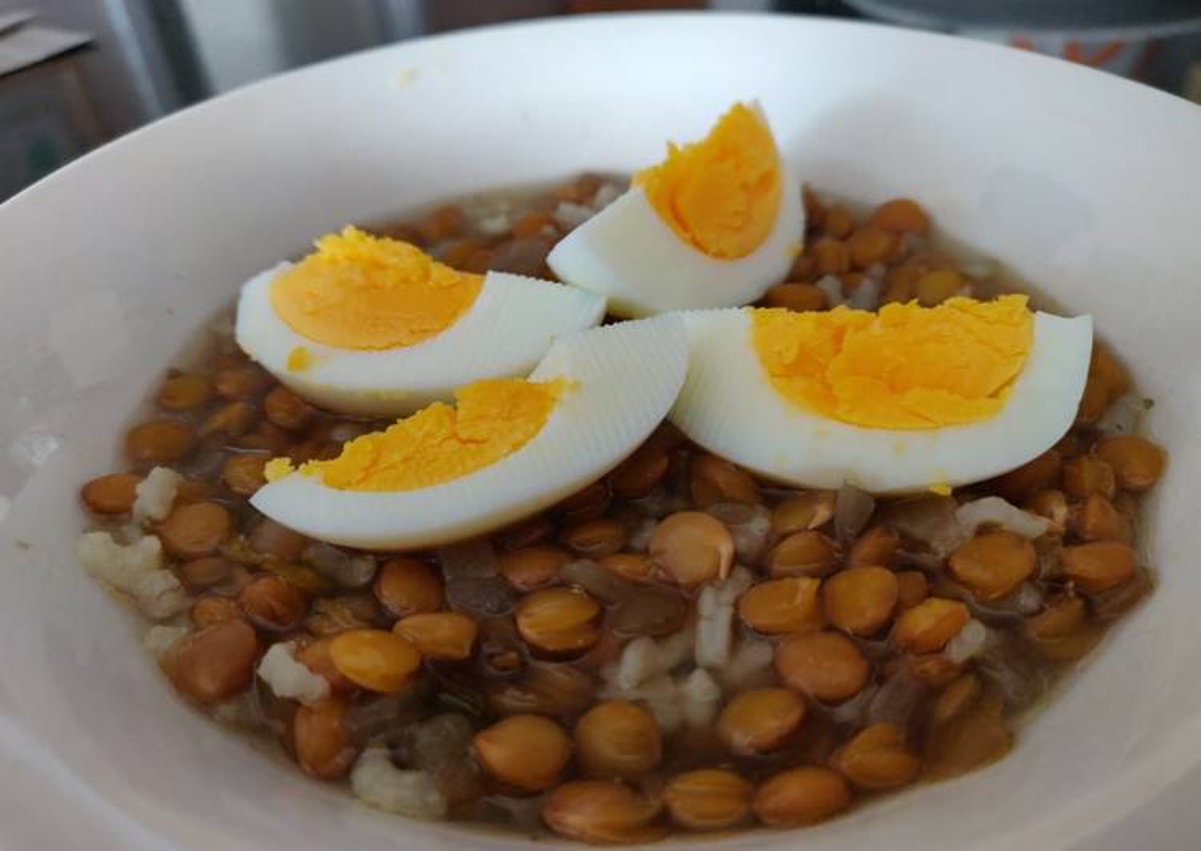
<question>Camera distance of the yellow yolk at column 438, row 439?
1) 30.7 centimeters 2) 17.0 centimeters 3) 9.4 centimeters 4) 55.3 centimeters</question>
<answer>2)</answer>
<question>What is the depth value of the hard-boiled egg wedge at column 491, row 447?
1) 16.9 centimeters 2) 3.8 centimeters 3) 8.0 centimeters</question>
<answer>1)</answer>
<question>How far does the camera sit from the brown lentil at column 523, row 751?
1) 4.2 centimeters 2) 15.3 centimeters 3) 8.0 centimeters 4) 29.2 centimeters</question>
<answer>2)</answer>
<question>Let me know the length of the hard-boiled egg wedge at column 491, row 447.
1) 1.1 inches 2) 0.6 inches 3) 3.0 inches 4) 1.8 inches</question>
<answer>4)</answer>
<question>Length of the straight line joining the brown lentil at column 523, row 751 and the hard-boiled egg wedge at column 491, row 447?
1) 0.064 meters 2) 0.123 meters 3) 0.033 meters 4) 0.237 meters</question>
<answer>3)</answer>
